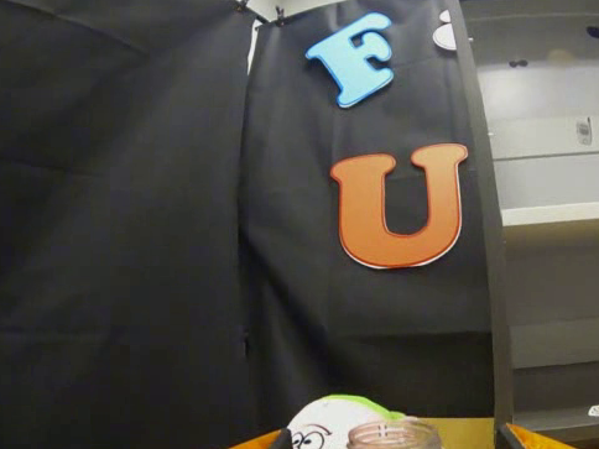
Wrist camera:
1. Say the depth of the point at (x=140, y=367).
0.743 meters
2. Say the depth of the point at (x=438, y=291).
0.697 meters
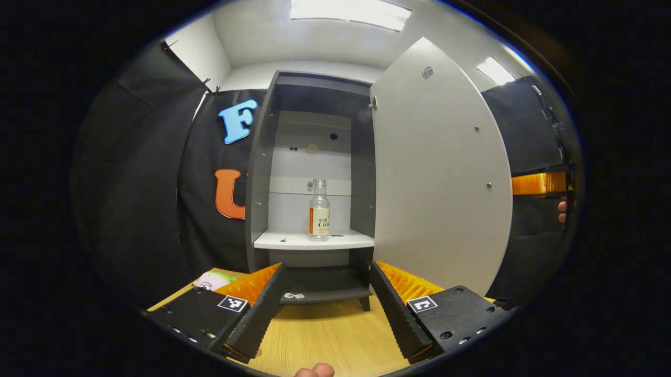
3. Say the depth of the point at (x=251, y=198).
0.363 meters
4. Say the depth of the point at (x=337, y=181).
0.695 meters
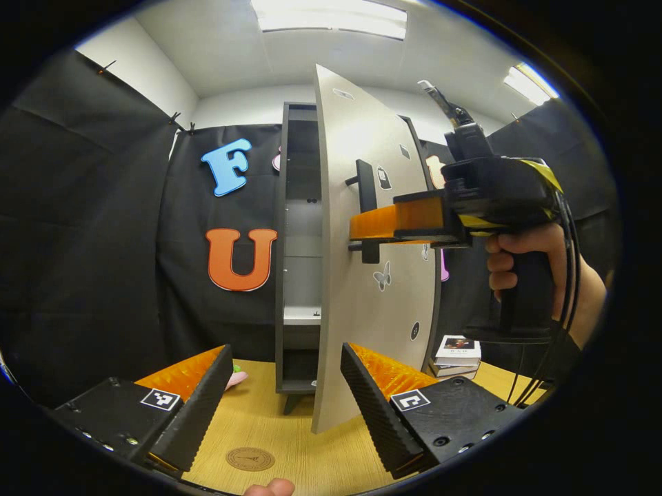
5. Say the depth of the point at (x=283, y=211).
0.432 meters
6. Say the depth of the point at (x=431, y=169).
1.038 meters
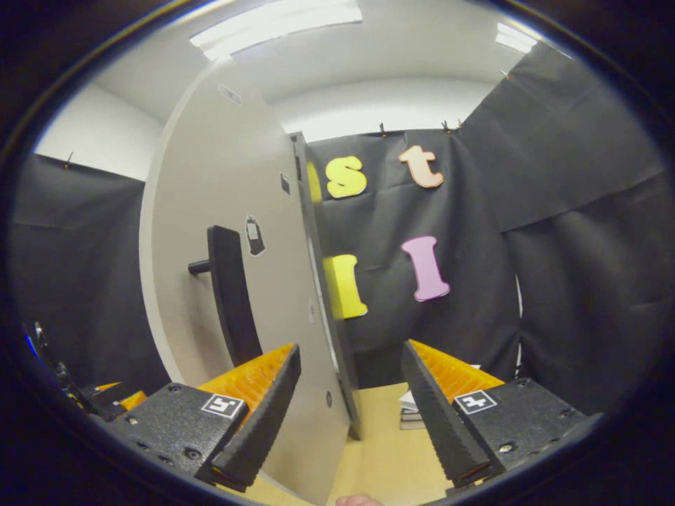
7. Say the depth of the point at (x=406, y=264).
0.856 meters
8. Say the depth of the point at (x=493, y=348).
0.736 meters
